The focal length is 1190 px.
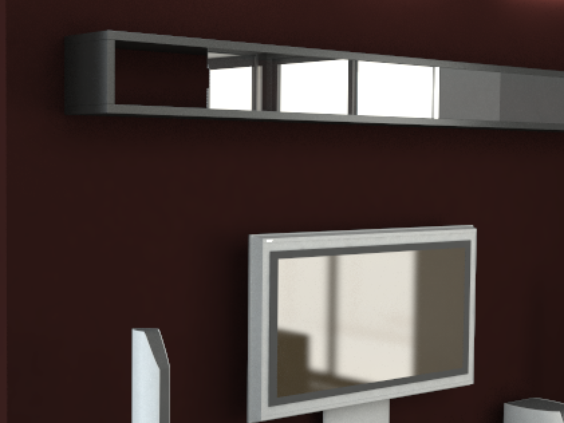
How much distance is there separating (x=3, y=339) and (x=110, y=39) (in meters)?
1.20

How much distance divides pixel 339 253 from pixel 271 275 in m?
0.41

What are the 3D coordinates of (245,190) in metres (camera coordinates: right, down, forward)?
(-0.16, -0.09, 5.18)

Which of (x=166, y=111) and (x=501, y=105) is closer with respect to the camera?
(x=166, y=111)

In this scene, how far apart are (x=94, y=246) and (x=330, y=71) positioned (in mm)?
1262

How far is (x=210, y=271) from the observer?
5.07m

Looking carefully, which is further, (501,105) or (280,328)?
(501,105)

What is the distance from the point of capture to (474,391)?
6.25 m

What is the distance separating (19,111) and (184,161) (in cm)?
79

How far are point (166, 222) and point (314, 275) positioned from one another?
0.72 m

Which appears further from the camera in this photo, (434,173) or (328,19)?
(434,173)

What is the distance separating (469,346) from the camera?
591cm

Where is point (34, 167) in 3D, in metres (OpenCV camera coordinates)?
(-0.94, -0.16, 4.50)

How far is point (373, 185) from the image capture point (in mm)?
5693

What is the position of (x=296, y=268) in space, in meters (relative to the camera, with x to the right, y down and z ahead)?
(0.06, 0.25, 5.13)

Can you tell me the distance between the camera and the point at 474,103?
5688mm

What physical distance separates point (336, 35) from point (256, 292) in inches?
51.1

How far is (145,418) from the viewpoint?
4.45 metres

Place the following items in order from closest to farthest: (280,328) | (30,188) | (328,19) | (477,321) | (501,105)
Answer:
(30,188) → (280,328) → (328,19) → (501,105) → (477,321)

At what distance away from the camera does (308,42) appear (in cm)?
539

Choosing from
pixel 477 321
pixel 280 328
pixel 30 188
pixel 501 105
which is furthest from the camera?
pixel 477 321

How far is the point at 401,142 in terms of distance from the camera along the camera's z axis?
5.81 m

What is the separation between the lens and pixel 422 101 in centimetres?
546
